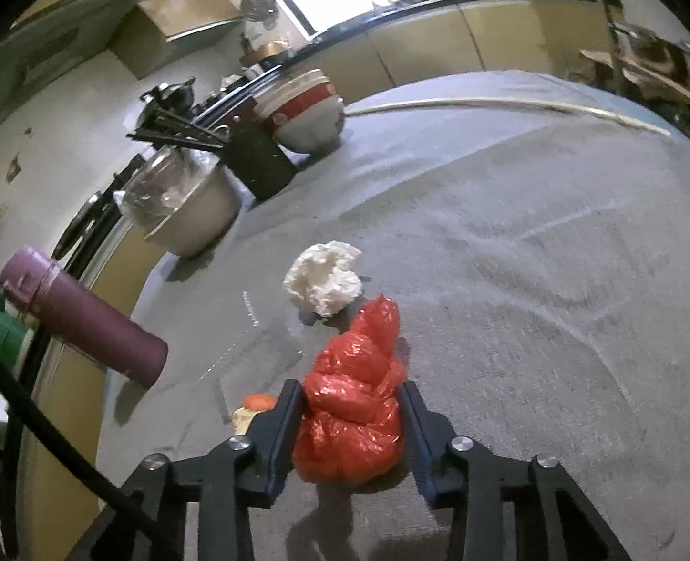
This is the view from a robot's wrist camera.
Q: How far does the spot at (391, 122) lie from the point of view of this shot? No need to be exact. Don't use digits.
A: Thirty-six centimetres.
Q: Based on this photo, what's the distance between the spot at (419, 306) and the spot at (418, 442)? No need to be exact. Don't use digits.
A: Ten centimetres.
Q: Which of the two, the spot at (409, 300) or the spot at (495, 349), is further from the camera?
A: The spot at (409, 300).
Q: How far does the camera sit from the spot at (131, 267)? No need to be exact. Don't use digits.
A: Fifty-two centimetres.
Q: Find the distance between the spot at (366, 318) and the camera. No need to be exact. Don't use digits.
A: Thirteen centimetres.
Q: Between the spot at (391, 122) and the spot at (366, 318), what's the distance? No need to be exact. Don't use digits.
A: Thirty-three centimetres.
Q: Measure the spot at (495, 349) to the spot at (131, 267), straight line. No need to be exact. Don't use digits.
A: Sixty-eight centimetres.
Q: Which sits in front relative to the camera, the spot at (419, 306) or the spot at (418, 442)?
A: The spot at (418, 442).
